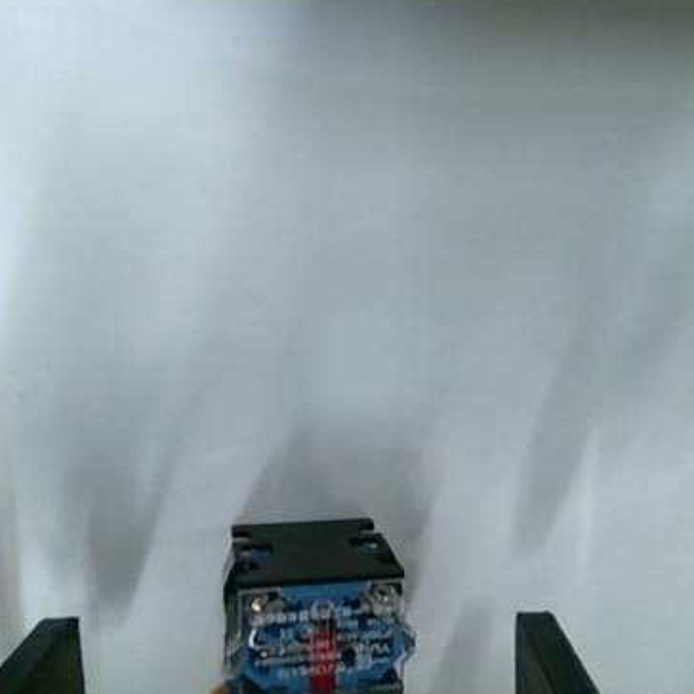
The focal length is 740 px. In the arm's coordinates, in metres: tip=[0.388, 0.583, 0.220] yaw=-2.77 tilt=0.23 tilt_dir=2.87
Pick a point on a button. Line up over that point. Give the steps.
Button: at (311, 647)
Going straight down, the gripper lands at: (298, 628)
Gap right in the picture: about 0.000 m
Gap up in the picture: about 0.006 m (measured in the arm's xy plane; from this camera angle, the point appears below the landing spot)
Picture right, in the arm's axes = (cos(yaw), sin(yaw)) = (cos(-2.77), sin(-2.77)) = (-0.932, -0.363)
Picture up, in the arm's axes = (-sin(yaw), cos(yaw)) = (0.363, -0.932)
Move = gap right * picture right + gap up * picture up = 0.000 * (-0.932, -0.363) + 0.006 * (0.363, -0.932) = (0.002, -0.006) m
New position = tip + move = (0.388, 0.583) + (0.002, -0.006) = (0.390, 0.577) m
Distance to move = sqrt(0.002^2 + (-0.006)^2) = 0.006 m
Already lined up (within 0.02 m)? 0.006 < 0.02, so yes
